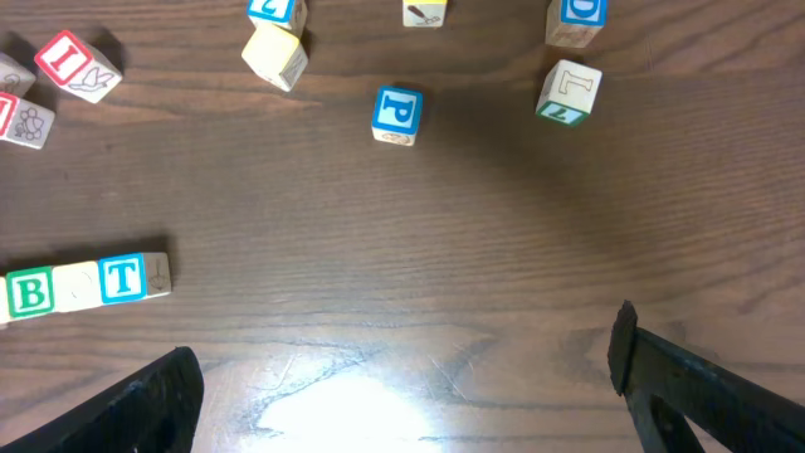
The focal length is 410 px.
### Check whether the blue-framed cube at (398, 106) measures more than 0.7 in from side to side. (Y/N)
Y

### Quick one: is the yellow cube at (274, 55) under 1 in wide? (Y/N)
N

